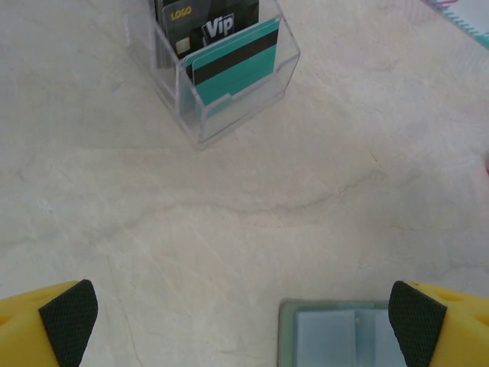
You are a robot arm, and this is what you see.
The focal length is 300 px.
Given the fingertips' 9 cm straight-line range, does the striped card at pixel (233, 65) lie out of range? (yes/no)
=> yes
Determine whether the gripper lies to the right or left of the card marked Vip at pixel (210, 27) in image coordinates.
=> right
